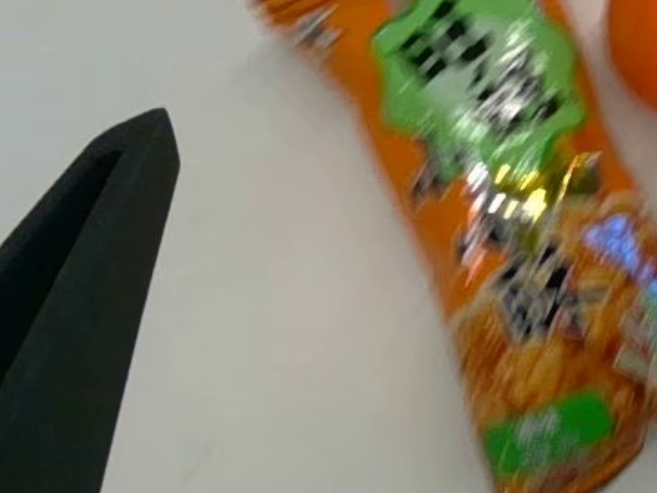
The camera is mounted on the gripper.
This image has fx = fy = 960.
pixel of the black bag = can't see any black bag
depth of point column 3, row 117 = 41 cm
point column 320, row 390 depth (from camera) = 37 cm
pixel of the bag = column 518, row 197
